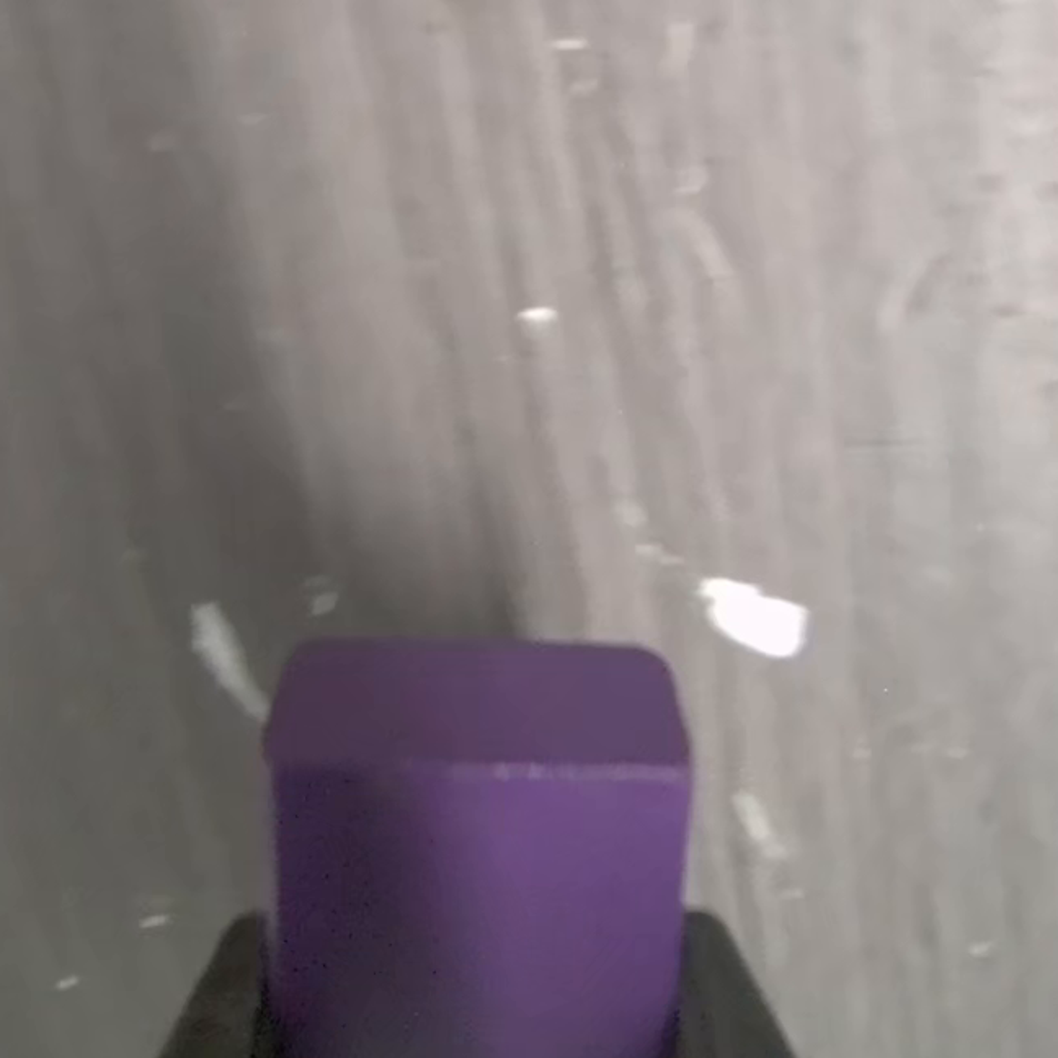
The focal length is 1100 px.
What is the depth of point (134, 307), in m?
0.119
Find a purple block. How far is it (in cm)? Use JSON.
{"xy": [475, 766], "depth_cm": 7.4}
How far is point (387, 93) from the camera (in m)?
0.109
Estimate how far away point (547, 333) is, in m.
0.113
